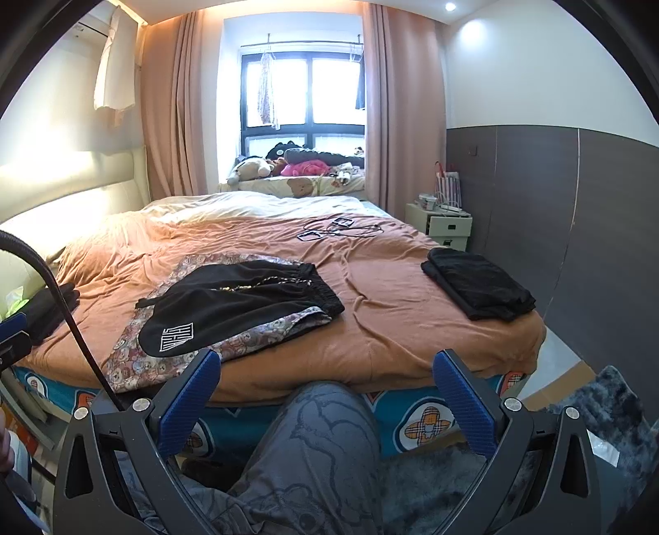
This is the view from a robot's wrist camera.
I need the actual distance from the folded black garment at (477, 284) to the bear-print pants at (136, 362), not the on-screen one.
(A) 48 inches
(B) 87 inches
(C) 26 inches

C

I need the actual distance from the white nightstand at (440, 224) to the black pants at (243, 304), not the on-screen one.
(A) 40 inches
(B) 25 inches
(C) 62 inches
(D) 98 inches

C

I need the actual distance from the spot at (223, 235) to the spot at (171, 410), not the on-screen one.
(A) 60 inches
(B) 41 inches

B

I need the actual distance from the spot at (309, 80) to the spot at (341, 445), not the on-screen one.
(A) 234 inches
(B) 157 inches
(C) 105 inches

C

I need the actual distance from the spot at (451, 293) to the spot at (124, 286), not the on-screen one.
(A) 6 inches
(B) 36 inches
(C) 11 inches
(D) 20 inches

B

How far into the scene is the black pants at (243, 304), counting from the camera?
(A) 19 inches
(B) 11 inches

A

